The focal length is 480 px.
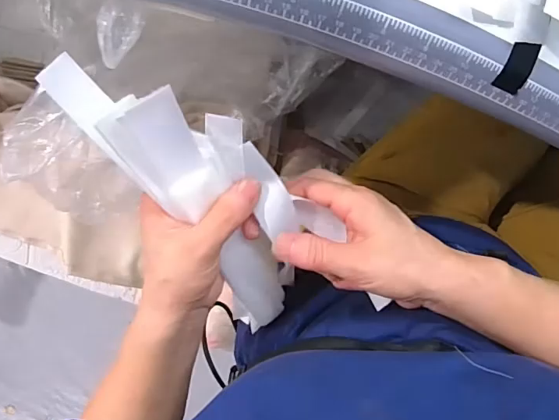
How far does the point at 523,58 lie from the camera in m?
0.238

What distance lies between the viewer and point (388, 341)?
1.082 feet

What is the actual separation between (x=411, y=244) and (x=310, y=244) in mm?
63

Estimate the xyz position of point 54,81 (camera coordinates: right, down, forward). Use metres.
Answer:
(-0.130, -0.076, 0.252)

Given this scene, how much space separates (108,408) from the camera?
347 mm

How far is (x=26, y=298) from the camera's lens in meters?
1.195

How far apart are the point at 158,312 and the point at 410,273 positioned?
0.165 meters

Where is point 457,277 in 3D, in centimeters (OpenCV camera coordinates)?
(11.5, 4.3, 29.2)

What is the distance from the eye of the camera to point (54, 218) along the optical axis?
618 millimetres

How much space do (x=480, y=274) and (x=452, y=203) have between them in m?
0.165

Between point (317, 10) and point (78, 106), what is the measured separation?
148 millimetres

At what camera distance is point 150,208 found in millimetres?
300

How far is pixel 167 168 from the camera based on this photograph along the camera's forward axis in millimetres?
259

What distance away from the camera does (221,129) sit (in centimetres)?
27.5

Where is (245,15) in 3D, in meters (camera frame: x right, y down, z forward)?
(-0.018, -0.111, 0.257)

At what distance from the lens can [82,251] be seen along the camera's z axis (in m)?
0.577
